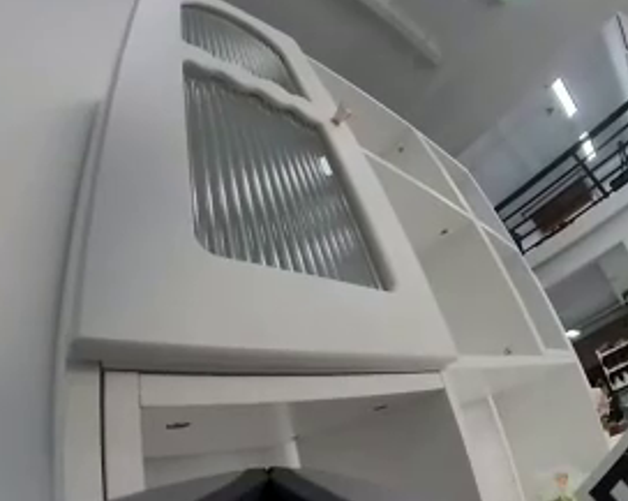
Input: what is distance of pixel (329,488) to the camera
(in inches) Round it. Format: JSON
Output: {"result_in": 3}
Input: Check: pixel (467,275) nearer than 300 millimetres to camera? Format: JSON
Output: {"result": false}
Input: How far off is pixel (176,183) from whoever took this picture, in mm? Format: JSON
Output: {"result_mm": 196}
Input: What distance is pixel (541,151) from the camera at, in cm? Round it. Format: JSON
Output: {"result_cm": 572}
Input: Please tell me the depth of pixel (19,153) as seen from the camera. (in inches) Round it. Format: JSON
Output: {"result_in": 16}
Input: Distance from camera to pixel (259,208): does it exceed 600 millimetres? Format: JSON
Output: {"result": false}
